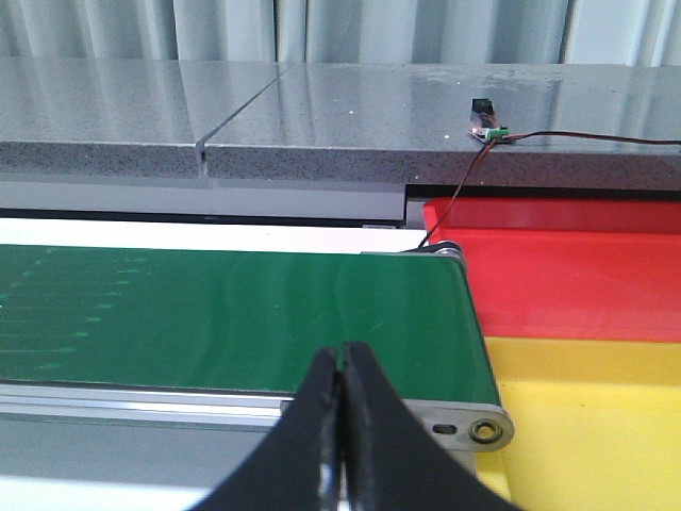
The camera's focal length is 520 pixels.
What is the remaining forward travel for the fingers to reach the red tray near <575, 282> (cm)?
=> 34.9 centimeters
Could you tell me how far to the left or right the red tray near <575, 282> is from the fingers (cm)?
=> 21.5 centimeters to the right
